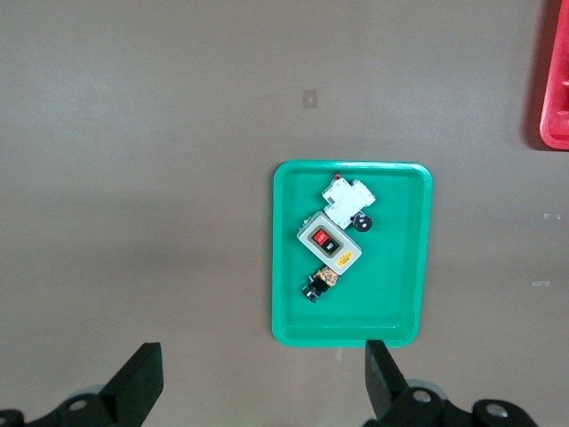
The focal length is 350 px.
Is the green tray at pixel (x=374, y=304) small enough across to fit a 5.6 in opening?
no
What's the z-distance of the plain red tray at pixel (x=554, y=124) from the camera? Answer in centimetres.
around 57.2 cm
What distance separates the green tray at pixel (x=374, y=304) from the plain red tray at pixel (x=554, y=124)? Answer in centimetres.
around 43.0 cm
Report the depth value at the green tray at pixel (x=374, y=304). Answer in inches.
around 24.8 in
